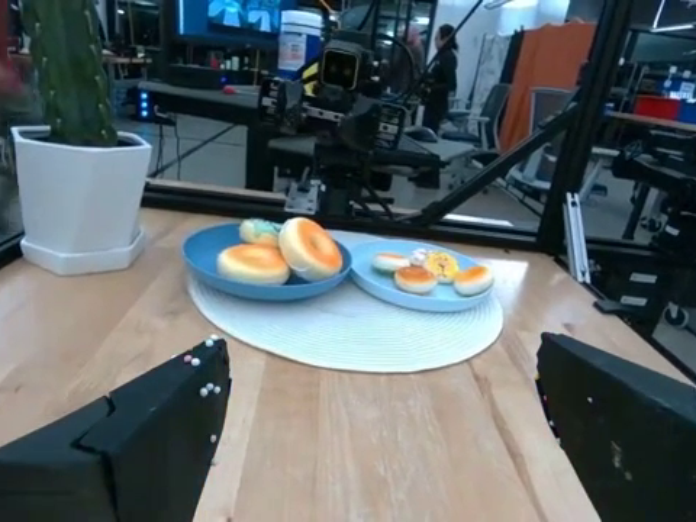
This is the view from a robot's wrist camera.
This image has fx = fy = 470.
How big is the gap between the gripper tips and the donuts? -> About 422 mm straight-line.
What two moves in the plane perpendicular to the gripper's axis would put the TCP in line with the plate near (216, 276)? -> It's 134 mm left and 120 mm down in the gripper's frame.
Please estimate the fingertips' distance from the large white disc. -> The large white disc is 353 mm away.
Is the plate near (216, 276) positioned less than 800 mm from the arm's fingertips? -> yep
